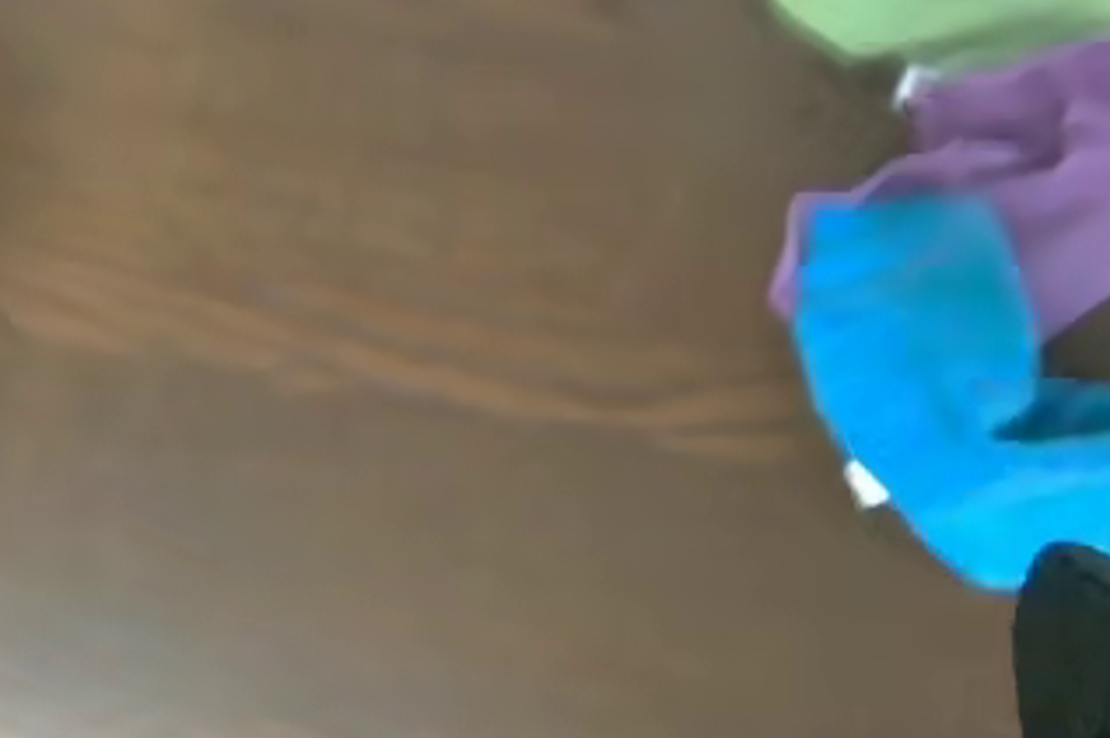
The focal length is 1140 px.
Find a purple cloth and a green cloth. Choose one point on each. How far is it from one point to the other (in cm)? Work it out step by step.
Purple cloth: pixel (1094, 134), depth ~ 56.7 cm
Green cloth: pixel (954, 8), depth ~ 62.6 cm
Difference across the image ~ 8.6 cm
Depth difference = 62.6 - 56.7 = 5.9 cm
Straight-line distance = sqrt(difference across the image**2 + depth difference**2) = sqrt(8.6**2 + 5.9**2) = 10.4 cm
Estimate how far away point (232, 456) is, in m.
0.550
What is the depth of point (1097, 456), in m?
0.462
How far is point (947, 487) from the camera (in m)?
0.491
